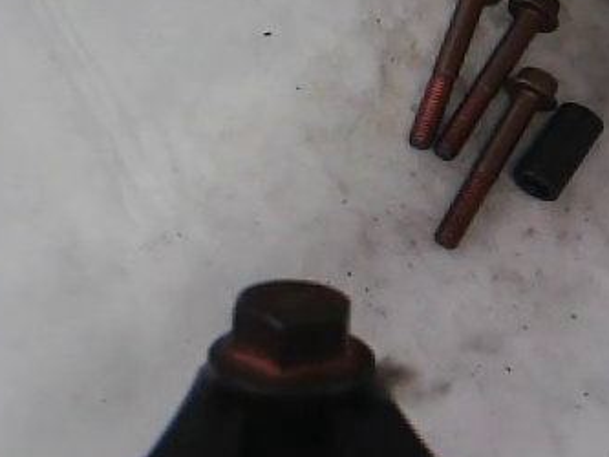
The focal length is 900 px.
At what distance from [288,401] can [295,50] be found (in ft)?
0.85

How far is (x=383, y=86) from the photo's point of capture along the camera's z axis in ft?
1.13

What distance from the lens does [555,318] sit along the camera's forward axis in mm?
332

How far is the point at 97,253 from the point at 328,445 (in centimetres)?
23.2

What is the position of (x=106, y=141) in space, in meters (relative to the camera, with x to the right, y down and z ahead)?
(-0.073, -0.032, 0.331)

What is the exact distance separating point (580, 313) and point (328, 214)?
9.7cm

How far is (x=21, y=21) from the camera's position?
338mm

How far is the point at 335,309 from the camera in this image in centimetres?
10.7

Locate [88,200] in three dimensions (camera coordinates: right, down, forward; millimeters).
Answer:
(-79, -10, 326)

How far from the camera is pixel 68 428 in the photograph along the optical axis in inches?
12.19

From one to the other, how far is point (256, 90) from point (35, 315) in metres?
0.12

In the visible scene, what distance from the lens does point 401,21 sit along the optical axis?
13.82 inches

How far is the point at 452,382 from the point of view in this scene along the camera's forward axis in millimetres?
324

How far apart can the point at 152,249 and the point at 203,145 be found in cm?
4.3

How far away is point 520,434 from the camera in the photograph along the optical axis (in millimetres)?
323

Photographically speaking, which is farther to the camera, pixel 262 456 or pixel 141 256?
pixel 141 256

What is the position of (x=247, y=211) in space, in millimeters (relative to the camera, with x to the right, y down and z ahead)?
(-21, -6, 330)

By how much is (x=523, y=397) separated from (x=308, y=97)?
0.13m

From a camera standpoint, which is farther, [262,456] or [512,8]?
[512,8]

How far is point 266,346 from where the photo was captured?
0.11 meters

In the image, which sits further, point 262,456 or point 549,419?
point 549,419
